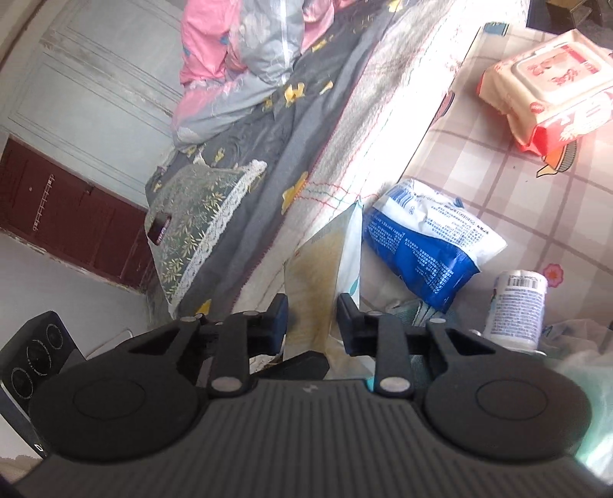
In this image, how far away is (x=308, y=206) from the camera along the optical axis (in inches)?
12.99

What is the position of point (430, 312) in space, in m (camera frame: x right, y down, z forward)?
(0.109, 0.071, 0.238)

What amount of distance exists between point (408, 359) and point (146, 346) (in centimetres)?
7.3

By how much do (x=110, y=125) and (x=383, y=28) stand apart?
7.890 feet

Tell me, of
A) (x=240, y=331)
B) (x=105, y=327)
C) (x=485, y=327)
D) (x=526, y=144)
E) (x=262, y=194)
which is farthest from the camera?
(x=105, y=327)

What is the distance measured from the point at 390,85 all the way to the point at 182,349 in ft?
1.28

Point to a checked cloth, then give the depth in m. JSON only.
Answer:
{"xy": [510, 169], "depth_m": 0.239}

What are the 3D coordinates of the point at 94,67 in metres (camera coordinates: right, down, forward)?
(-1.832, -1.413, 1.579)

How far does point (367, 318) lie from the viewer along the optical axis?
0.10 m

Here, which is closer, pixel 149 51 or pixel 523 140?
pixel 523 140

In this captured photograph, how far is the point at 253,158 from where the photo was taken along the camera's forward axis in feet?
1.87

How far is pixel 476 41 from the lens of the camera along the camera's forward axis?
30.6 cm

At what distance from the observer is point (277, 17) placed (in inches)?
20.87

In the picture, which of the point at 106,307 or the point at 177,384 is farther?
the point at 106,307

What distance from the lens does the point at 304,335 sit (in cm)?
13.2

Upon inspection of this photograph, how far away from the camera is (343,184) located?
0.31 m

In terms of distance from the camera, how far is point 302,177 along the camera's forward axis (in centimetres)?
39.6

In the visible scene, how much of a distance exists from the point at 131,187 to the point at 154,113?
2.261 ft
